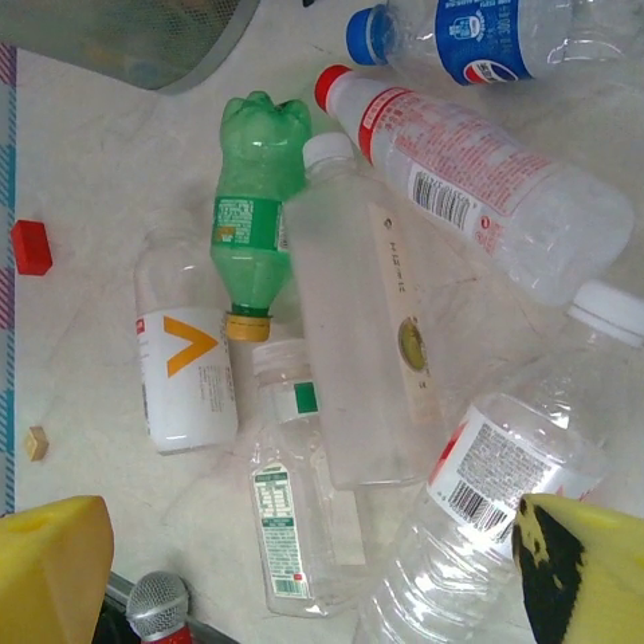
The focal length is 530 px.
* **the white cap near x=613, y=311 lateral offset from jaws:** Right 12 cm.
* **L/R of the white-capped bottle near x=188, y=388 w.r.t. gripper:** Left.
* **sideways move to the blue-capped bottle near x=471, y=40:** Right 8 cm.
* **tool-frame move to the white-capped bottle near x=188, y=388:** Left 8 cm, down 13 cm, forward 24 cm.
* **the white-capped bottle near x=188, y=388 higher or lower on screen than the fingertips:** Higher.
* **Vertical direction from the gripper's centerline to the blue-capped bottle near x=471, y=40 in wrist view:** Up.
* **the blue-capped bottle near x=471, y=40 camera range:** 24 cm.
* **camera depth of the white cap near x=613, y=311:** 21 cm.
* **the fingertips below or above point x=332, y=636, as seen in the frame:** Above.
